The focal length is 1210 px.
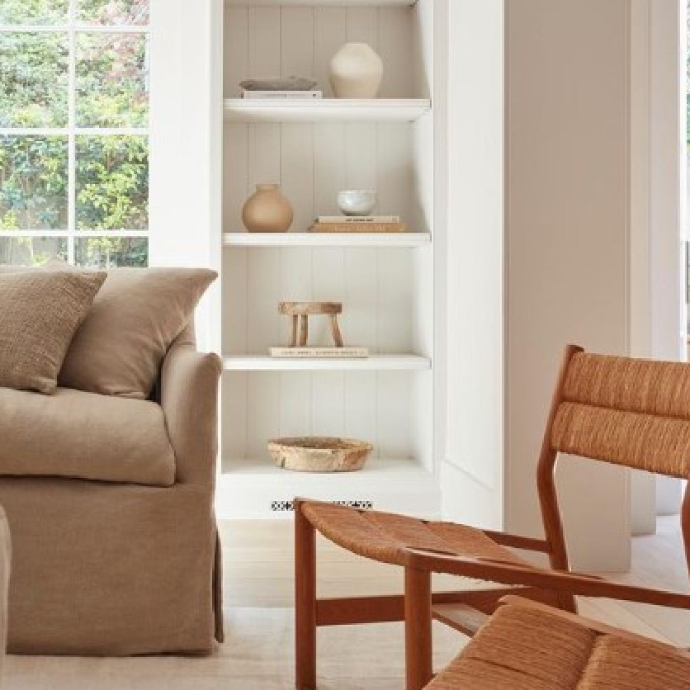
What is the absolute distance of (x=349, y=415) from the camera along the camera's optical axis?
471 centimetres

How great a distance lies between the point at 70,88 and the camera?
183 inches

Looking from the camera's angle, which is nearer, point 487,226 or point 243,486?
point 487,226

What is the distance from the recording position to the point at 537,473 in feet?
7.41

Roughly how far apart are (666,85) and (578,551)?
1801 mm

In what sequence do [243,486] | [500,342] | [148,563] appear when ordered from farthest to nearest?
[243,486] → [500,342] → [148,563]

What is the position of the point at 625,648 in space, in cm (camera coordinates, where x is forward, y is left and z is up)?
(144, -33, -36)

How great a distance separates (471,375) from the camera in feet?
12.2

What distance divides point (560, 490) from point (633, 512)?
0.77 m

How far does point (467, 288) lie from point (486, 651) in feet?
8.15

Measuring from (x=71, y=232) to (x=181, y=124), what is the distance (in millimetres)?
607

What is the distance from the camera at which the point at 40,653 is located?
2.60 m

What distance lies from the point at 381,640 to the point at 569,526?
0.88 meters

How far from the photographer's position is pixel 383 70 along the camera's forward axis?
15.3 ft

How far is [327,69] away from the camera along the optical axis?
4.67 m

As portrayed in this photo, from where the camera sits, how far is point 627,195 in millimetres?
3395

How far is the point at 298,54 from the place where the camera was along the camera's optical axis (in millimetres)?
4655

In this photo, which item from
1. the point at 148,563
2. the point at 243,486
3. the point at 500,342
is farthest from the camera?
the point at 243,486

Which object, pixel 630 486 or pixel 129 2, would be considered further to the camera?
pixel 129 2

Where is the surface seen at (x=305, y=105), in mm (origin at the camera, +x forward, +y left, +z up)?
(4265, 139, 853)

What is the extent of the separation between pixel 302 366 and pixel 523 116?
1.32m

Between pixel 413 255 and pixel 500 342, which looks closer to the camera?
pixel 500 342

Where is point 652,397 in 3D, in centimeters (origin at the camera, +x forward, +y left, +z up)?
(206, -52, -9)
